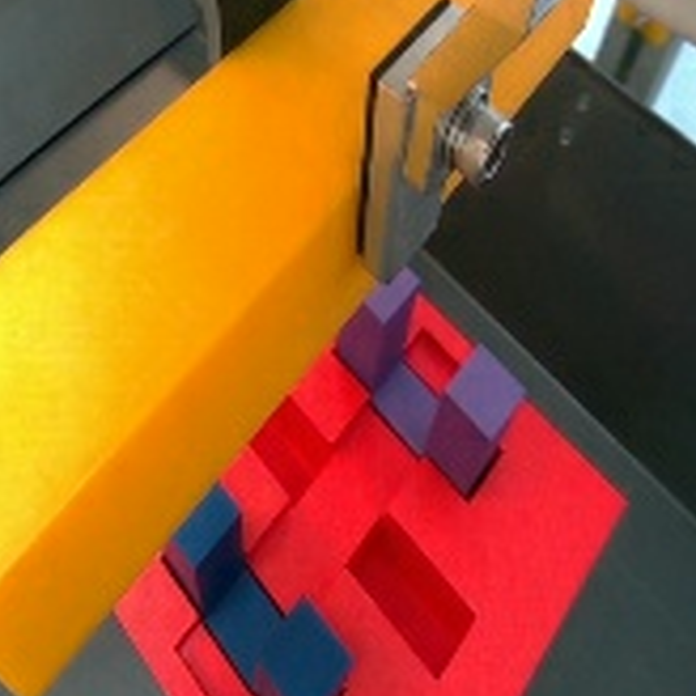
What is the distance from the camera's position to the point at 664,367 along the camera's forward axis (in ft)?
1.37

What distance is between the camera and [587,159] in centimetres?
39.8

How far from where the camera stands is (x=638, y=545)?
0.44 m

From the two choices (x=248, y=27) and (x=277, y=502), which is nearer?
(x=248, y=27)

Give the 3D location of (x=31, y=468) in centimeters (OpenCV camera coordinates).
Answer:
(-4.4, 1.3, 8.9)

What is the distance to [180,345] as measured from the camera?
102 mm

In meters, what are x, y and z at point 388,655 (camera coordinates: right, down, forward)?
(0.020, 0.116, 0.342)

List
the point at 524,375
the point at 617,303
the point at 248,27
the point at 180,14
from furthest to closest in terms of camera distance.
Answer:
1. the point at 180,14
2. the point at 524,375
3. the point at 617,303
4. the point at 248,27

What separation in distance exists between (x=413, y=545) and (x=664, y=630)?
0.17 m

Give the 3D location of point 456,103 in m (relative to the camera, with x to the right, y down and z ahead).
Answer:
(0.016, -0.028, 0.102)

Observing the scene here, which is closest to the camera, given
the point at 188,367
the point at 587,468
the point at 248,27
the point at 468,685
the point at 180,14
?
the point at 188,367

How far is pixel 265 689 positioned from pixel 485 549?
0.440ft

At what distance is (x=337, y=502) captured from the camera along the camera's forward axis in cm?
38.1

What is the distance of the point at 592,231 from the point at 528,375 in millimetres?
95

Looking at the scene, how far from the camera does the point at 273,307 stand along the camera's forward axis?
4.57 inches

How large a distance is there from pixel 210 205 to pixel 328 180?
0.02m

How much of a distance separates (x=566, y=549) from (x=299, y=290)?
29.5 cm

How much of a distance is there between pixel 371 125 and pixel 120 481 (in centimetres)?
6.1

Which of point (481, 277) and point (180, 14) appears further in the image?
point (180, 14)

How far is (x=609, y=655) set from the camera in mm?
410

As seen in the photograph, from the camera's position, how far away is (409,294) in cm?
36.3

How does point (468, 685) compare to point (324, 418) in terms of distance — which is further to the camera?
point (324, 418)

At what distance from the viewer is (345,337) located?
1.276 ft
